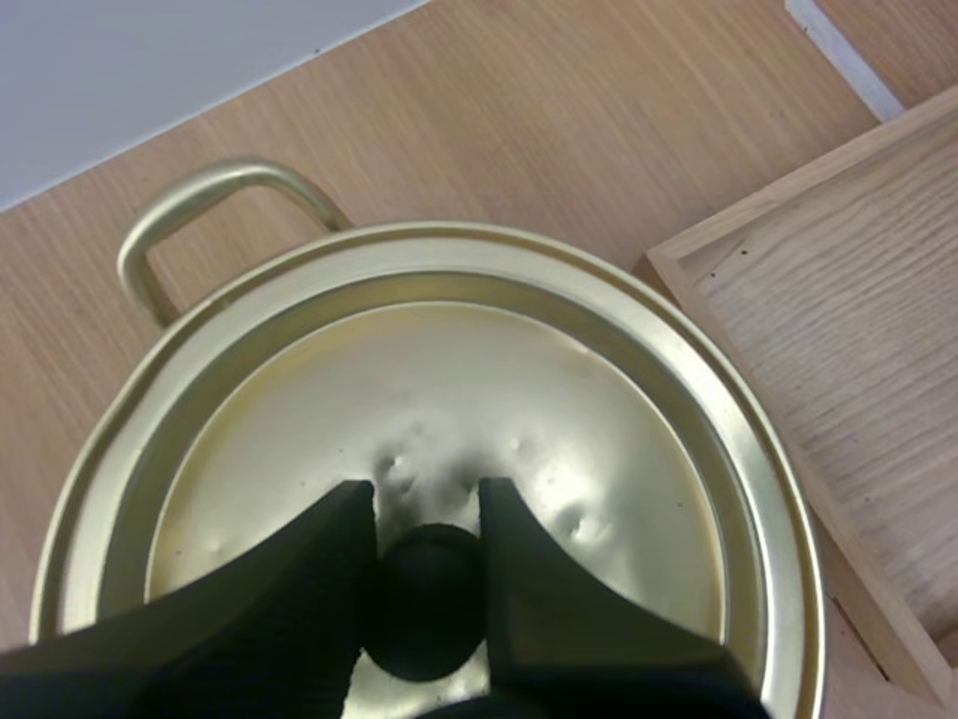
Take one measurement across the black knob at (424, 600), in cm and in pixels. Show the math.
Physical size ≈ 2.9 cm
Edge pixels: (424, 525), (424, 682)
Apparent size = 682 − 525 = 157 px
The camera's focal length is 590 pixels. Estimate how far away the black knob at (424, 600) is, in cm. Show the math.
Depth = focal length × physical size / apparent size = 590 × 2.9 / 157 = 10.9 cm
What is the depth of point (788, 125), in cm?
23.2
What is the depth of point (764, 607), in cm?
12.8
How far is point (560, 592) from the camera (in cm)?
7.3
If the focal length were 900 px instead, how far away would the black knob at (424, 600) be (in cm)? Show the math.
Depth = focal length × physical size / apparent size = 900 × 2.9 / 157 = 16.6 cm
